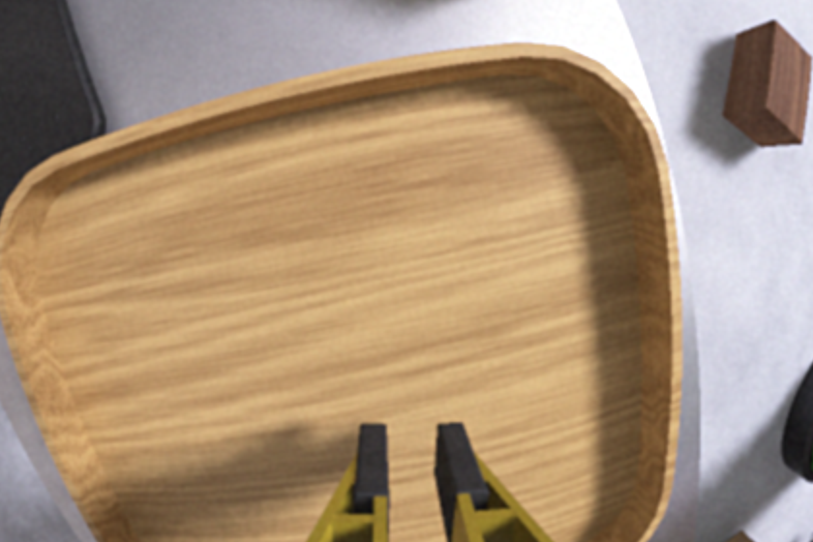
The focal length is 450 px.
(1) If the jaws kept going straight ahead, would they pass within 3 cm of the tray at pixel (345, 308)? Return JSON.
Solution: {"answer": false}
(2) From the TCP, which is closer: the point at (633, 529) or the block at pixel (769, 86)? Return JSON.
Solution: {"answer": "point at (633, 529)"}
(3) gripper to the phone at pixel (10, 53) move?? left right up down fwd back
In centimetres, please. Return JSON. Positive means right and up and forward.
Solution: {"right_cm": -15.5, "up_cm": 13.8, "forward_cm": 1.5}
